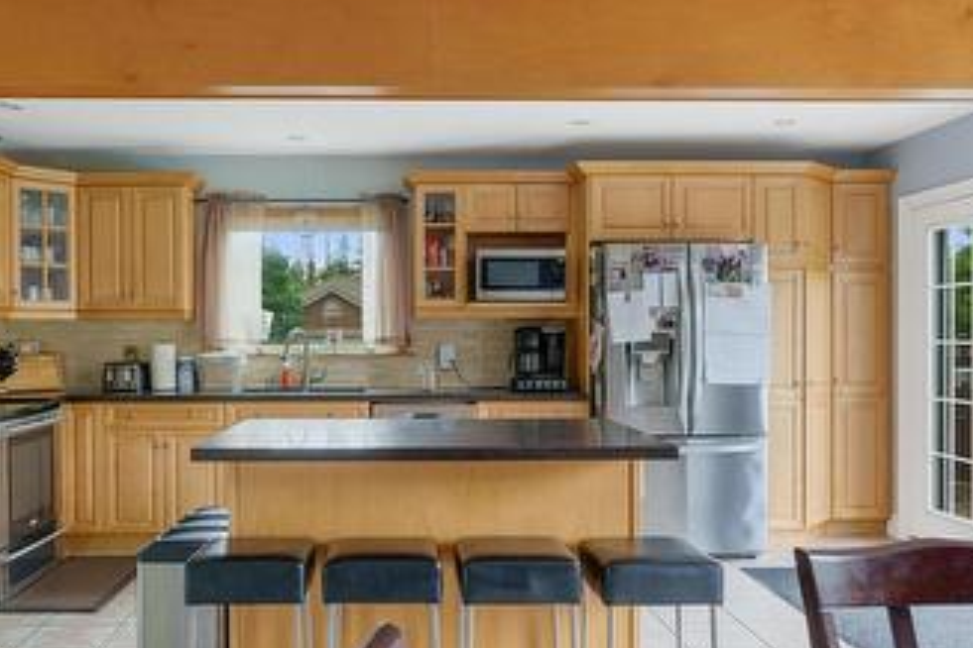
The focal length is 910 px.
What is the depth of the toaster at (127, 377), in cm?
585.2
